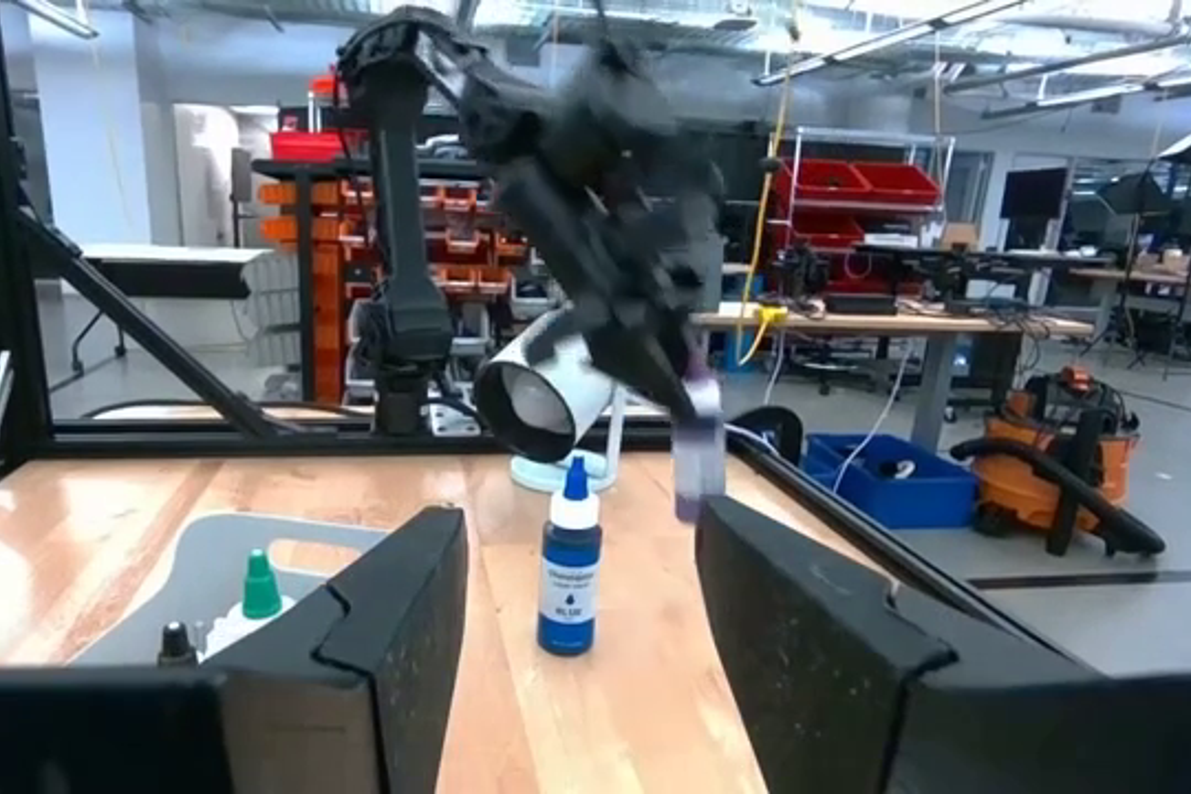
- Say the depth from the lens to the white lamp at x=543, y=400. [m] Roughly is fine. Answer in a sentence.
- The picture puts the white lamp at x=543, y=400 at a depth of 0.60 m.
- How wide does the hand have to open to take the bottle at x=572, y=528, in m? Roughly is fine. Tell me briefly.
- Width-wise, the bottle at x=572, y=528 comes in at 0.03 m.
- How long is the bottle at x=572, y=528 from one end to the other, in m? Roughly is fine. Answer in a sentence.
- Taking its longest dimension, the bottle at x=572, y=528 measures about 0.11 m.
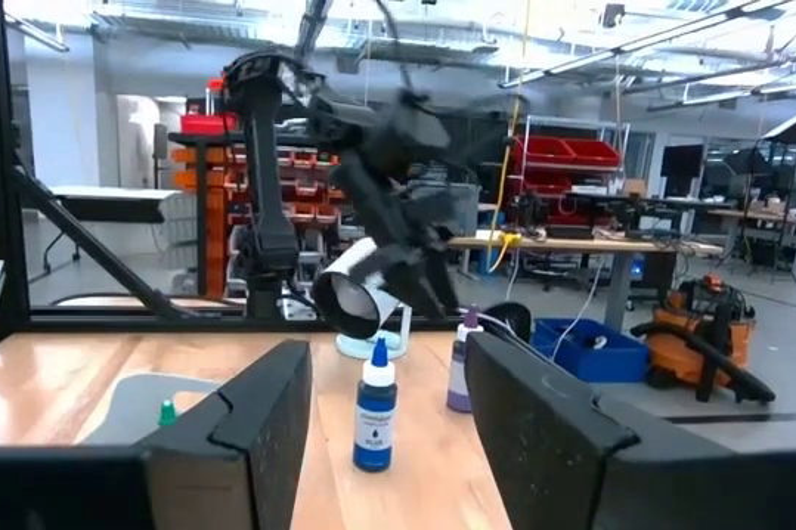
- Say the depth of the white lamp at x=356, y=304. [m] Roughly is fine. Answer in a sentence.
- The picture puts the white lamp at x=356, y=304 at a depth of 0.61 m.
